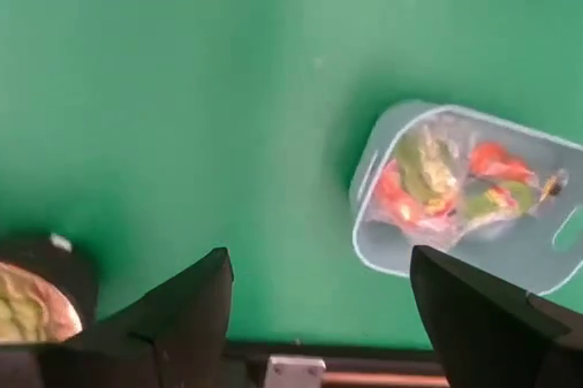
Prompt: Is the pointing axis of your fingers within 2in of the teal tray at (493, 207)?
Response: No

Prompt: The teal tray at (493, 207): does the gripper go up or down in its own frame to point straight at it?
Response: Down

